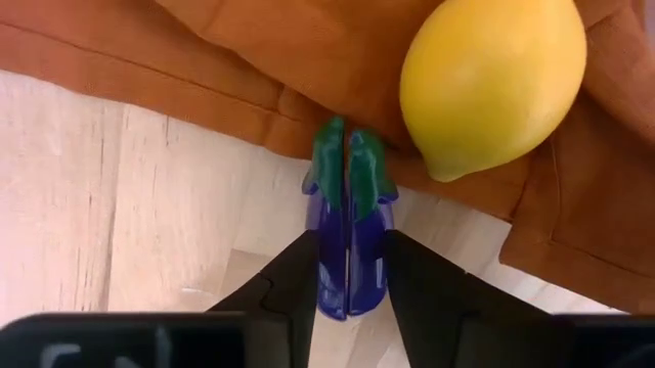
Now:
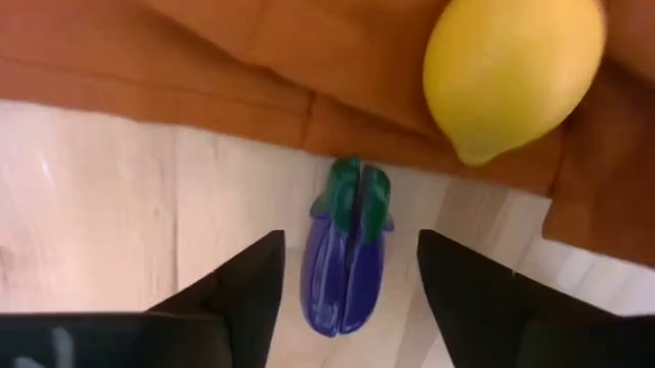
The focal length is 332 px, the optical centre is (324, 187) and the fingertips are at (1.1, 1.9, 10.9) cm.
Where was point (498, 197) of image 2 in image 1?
[461, 218]
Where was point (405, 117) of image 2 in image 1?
[377, 124]
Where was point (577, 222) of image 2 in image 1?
[533, 249]
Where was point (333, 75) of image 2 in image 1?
[303, 67]
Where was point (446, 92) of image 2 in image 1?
[426, 95]
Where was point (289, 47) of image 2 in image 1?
[256, 29]
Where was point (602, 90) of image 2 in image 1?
[574, 120]
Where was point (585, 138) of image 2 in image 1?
[552, 165]
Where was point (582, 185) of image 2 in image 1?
[543, 212]
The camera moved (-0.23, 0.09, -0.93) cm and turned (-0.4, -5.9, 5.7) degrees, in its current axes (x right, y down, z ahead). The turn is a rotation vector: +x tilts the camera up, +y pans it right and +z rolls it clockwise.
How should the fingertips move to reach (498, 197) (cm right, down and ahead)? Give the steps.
Same point in image 1: (461, 218)
Lens distortion: small
With the camera's turn undone = (461, 218) rotated by (0.4, 5.9, -5.7) degrees = (505, 201)
Parallax in x = 505 − 498 = 7 px, too small to triangulate
Depth by eye ≈ 14.8 cm
Right of the camera = (x − centre x) × depth ÷ focal length = (498 − 324) × 14.8 ÷ 332 = 7.8 cm
Down from the camera = (y − centre y) × depth ÷ focal length = (197 − 187) × 14.8 ÷ 332 = 0.4 cm
Offset = (right, down, depth) − fingertips = (7.8, 0.4, 14.8) − (1.1, 1.9, 10.9) = (6.7, -1.5, 3.9) cm
Between the fingers? no
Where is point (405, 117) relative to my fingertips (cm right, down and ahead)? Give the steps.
Same point in image 1: (377, 124)
Lens distortion: small
With the camera's turn undone = (377, 124) rotated by (0.4, 5.9, -5.7) degrees = (406, 113)
Parallax in y = 113 − 117 = -4 px, too small to triangulate
Depth by eye ≈ 11.5 cm
Right of the camera = (x − centre x) × depth ÷ focal length = (405 − 324) × 11.5 ÷ 332 = 2.8 cm
Down from the camera = (y − centre y) × depth ÷ focal length = (117 − 187) × 11.5 ÷ 332 = -2.4 cm
Offset = (right, down, depth) − fingertips = (2.8, -2.4, 11.5) − (1.1, 1.9, 10.9) = (1.7, -4.3, 0.6) cm
Between the fingers? no
